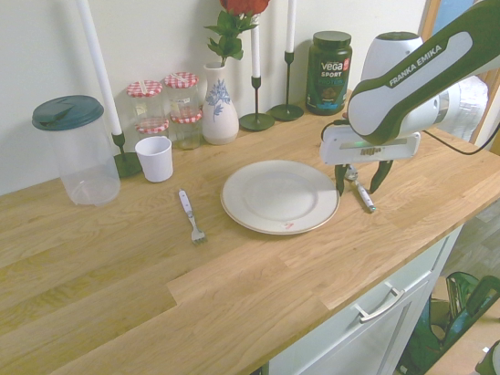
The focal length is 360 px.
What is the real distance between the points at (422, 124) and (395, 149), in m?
0.189
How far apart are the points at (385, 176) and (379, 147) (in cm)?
9.3
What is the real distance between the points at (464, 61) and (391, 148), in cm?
33.2
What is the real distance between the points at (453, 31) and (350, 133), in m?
0.298
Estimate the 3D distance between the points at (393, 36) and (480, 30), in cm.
20.8
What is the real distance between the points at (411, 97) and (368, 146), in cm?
25.3
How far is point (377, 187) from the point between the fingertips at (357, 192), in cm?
4.4
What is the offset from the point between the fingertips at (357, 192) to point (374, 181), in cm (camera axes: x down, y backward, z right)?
-2.5, 0.7, 3.7
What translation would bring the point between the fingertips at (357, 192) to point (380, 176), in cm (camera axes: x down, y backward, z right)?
-3.5, 3.7, 4.1
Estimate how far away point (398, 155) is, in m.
0.738
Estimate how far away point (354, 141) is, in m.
0.705
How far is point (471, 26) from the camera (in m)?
0.389
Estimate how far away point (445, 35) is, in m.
0.413
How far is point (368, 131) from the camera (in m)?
0.537
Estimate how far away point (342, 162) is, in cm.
73.4
